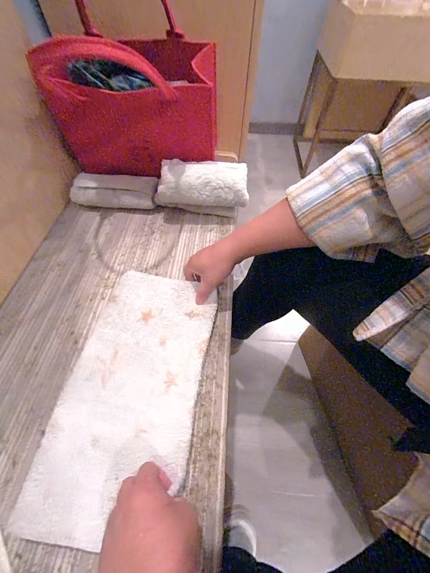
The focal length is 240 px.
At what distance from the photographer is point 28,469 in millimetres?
283

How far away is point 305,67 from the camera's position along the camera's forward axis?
1.276 metres

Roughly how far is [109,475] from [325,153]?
162.7 centimetres

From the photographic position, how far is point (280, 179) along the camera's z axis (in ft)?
4.499

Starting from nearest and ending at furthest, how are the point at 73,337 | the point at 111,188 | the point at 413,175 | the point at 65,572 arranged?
the point at 413,175 < the point at 65,572 < the point at 73,337 < the point at 111,188

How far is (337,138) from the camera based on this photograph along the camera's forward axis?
4.662 feet

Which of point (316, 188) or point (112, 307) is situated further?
point (112, 307)

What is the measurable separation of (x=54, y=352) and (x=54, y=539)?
0.214 m

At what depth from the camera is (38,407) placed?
1.063 ft

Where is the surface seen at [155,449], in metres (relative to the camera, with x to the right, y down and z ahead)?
(-0.070, 0.192, 0.286)

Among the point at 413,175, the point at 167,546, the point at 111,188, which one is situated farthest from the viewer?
the point at 111,188

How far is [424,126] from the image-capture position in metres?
0.204

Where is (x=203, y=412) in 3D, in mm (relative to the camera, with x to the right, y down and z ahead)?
(-15, 168, 323)

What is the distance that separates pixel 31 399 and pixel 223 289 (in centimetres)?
32.1

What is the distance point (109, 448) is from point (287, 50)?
64.21 inches

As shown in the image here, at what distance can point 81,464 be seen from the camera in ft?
0.913

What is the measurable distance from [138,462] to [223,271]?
0.853 feet

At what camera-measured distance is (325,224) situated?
0.284m

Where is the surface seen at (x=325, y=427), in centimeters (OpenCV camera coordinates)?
(30.0, 38.6, 66.2)

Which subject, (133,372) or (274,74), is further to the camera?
(274,74)

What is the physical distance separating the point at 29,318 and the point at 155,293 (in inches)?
8.19

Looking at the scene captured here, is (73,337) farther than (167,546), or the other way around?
(73,337)

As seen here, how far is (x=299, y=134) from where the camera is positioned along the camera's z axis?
1582 millimetres
